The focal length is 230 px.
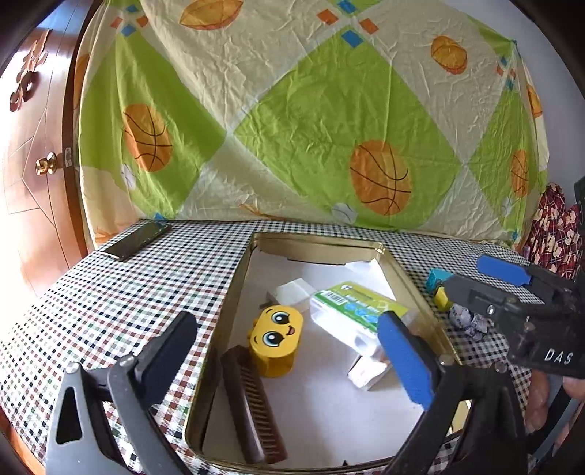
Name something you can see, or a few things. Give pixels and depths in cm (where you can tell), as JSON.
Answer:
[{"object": "yellow toy", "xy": [274, 340], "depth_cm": 16.5}, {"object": "tin", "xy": [234, 292], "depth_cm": 22.5}, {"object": "comb", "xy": [252, 406]}]

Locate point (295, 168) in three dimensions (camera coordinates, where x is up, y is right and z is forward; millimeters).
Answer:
(161, 18, 423)

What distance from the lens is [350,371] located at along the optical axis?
0.16 m

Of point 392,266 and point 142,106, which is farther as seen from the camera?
point 142,106

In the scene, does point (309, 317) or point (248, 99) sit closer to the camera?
point (309, 317)

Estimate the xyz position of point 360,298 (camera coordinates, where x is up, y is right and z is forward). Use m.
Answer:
(-0.039, 0.060, 0.170)

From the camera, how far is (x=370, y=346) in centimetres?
13.3

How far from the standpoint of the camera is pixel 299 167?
42.1 cm

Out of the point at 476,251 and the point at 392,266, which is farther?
the point at 476,251

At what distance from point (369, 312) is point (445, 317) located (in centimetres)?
18.3

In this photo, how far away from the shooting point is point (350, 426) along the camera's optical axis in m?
0.12

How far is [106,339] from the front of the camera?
170 millimetres

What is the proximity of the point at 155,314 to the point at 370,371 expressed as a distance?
0.23m

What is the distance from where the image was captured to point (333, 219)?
0.49 metres

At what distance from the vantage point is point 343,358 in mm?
184

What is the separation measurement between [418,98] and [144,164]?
604mm

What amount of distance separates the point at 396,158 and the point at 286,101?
25.0 cm

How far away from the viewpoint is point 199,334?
0.677ft
